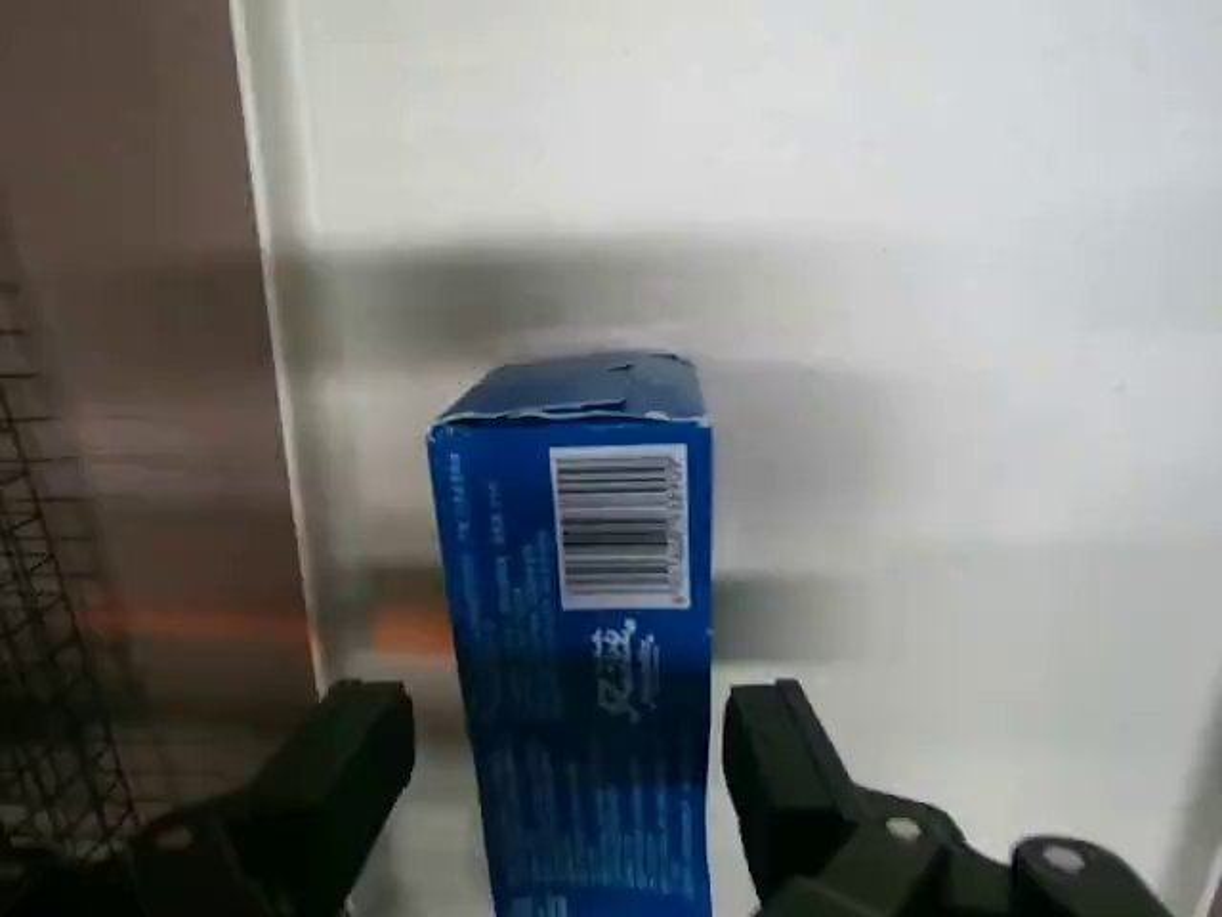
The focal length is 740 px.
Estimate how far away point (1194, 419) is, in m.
0.184
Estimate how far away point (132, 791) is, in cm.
25.9
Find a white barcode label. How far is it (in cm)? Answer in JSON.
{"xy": [621, 530], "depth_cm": 14.1}
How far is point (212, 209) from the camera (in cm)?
19.1
